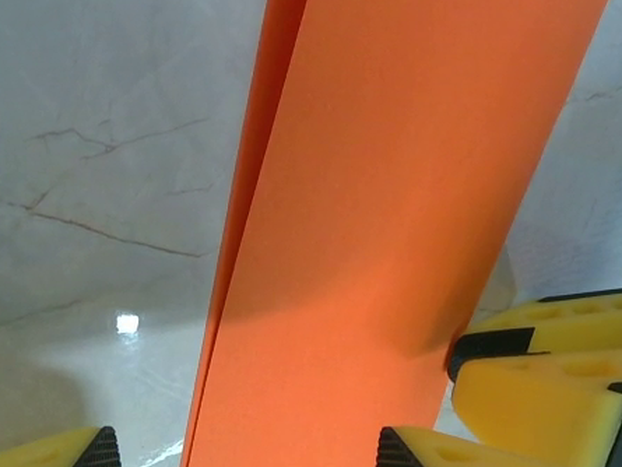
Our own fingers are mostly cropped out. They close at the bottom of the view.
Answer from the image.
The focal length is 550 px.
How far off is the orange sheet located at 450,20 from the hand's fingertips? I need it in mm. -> approximately 92 mm
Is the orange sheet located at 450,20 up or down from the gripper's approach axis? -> up
